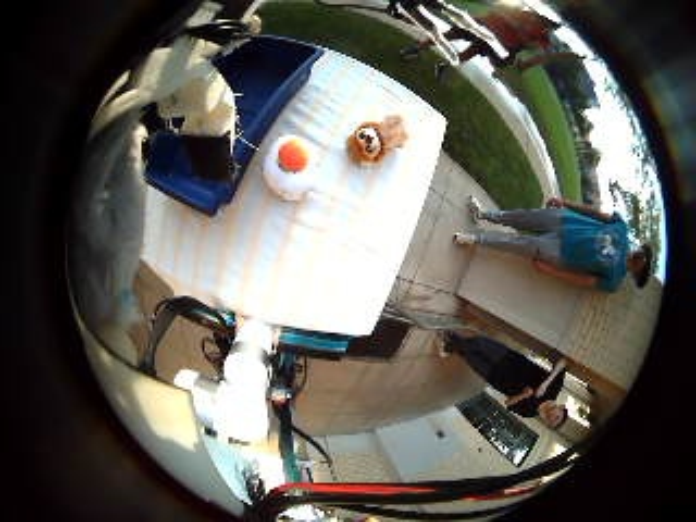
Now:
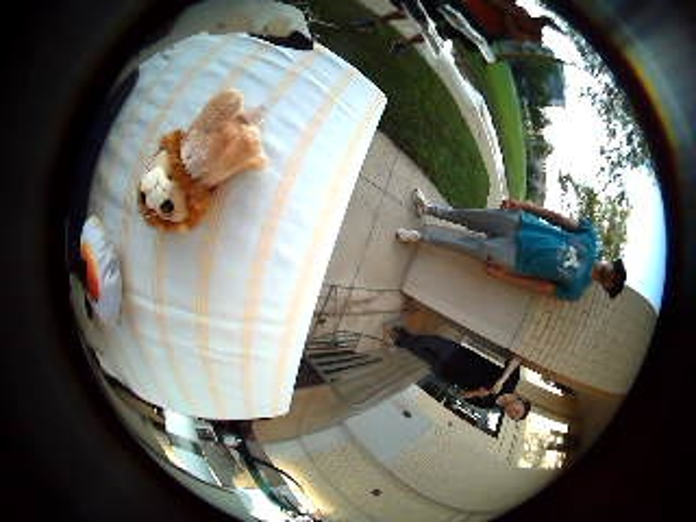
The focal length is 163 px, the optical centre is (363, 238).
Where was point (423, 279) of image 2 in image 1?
[476, 281]
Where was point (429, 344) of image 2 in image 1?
[481, 347]
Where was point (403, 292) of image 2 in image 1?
[458, 295]
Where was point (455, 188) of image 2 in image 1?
[507, 195]
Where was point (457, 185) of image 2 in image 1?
[509, 193]
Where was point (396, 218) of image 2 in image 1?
[454, 222]
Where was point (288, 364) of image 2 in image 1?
[389, 265]
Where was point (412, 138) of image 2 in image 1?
[463, 150]
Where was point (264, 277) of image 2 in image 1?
[393, 189]
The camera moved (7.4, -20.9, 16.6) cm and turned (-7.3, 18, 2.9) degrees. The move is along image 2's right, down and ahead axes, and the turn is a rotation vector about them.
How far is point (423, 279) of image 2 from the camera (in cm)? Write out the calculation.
Match in image 1: (476, 281)
Lens distortion: too large to triangulate
Depth ≈ 151.5 cm
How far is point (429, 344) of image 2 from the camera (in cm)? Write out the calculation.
Match in image 1: (481, 347)
Lens distortion: too large to triangulate
Depth ≈ 128.8 cm
